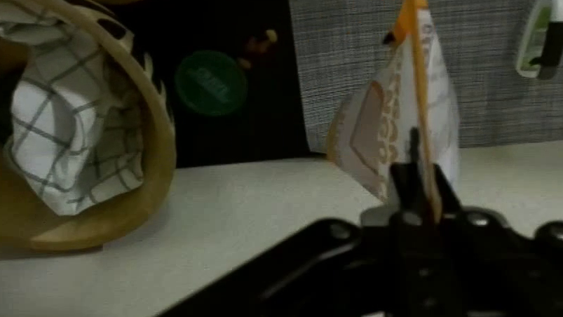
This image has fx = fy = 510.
Which is further into the scene, the green lid at column 211, row 83 or the packet at column 383, row 123? Tell me briefly.
Farther: the green lid
Which is further into the scene, point column 174, row 150 or point column 424, row 220? Tell me briefly.
Farther: point column 174, row 150
Which is further into the scene, point column 32, row 57 or point column 306, row 113? Tell me briefly.
Farther: point column 306, row 113
